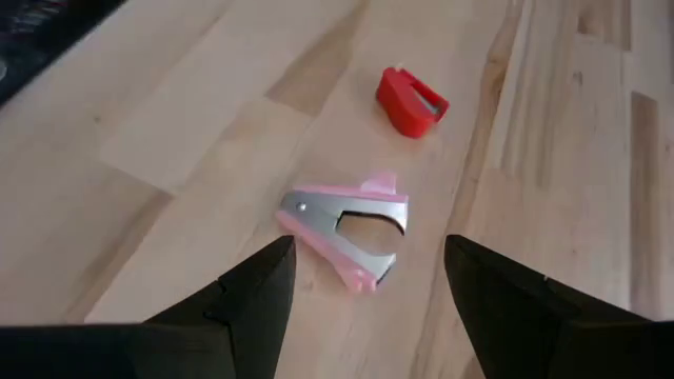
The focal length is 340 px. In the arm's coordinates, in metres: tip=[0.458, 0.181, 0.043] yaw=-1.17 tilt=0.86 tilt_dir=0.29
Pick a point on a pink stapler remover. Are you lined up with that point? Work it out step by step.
Pink stapler remover: at (314, 204)
Where the gripper would land if lowered vertically: (354, 282)
Error right in the picture ≈ -0.020 m
Error up in the picture ≈ 0.035 m
Picture right, in the arm's axes = (cos(yaw), sin(yaw)) = (cos(-1.17), sin(-1.17)) = (0.390, -0.921)
Picture up, in the arm's axes = (-sin(yaw), cos(yaw)) = (0.921, 0.390)
Move = error right · picture right + error up · picture up = -0.020 · (0.390, -0.921) + 0.035 · (0.921, 0.390) = (0.024, 0.032) m
Goal = tip + move = (0.458, 0.181) + (0.024, 0.032) = (0.482, 0.213) m
Distance to move = √(0.024² + 0.032²) = 0.040 m
Lined up (within 0.02 m)? 0.040 ≥ 0.02, so no
